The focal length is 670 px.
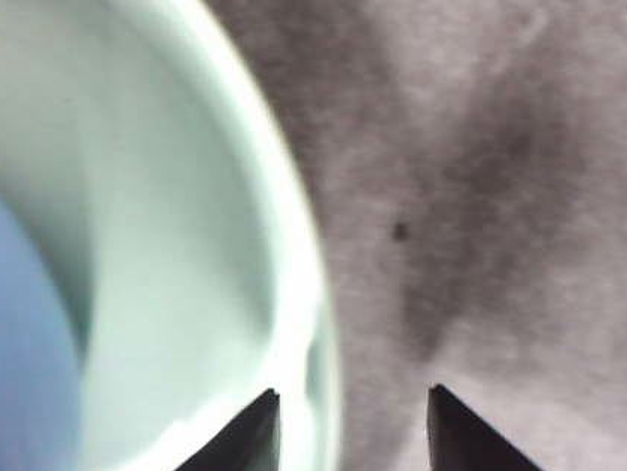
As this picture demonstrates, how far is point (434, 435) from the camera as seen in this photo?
111 millimetres

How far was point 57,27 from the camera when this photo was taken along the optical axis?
13.7 cm

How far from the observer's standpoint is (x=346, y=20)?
0.415 feet

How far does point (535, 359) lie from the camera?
0.421 ft

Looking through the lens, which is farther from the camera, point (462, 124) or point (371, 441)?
point (371, 441)

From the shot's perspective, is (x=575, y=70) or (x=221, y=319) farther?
(x=221, y=319)

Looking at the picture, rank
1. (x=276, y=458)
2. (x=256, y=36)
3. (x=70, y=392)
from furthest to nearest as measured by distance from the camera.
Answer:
(x=70, y=392), (x=256, y=36), (x=276, y=458)

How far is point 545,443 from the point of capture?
13.1 centimetres

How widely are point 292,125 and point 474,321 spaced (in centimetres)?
5.3

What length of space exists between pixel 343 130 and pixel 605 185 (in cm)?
5.0

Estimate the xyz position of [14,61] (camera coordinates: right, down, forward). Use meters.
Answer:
(-0.061, -0.036, 0.143)

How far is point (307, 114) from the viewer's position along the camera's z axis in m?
0.133

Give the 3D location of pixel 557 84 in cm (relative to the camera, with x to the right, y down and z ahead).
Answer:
(4.3, -2.7, 11.6)

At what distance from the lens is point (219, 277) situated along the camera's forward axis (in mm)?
139

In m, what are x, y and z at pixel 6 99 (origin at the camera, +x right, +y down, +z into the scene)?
(-0.064, -0.028, 0.146)

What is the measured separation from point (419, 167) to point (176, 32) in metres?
0.052

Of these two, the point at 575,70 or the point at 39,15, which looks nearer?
the point at 575,70

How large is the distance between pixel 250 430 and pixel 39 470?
3.41 inches

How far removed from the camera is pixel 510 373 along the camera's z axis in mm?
131

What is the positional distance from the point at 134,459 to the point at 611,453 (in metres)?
0.104

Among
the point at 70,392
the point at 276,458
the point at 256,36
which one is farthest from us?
the point at 70,392

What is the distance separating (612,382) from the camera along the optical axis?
12.4 cm

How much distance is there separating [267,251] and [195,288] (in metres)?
0.019
